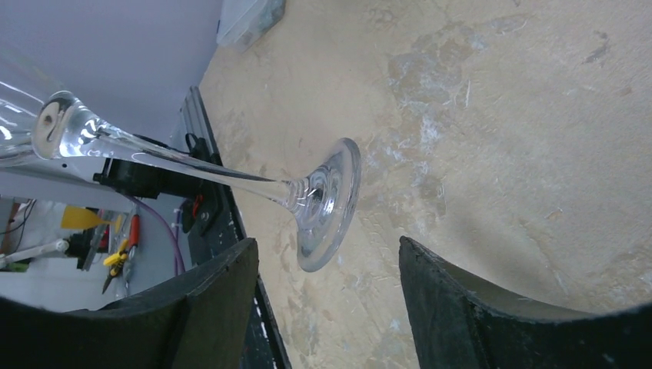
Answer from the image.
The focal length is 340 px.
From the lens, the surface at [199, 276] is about 96 mm away.
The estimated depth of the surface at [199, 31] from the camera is 680 mm.
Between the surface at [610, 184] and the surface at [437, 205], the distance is 97 mm.
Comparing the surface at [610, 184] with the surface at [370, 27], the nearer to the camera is the surface at [610, 184].
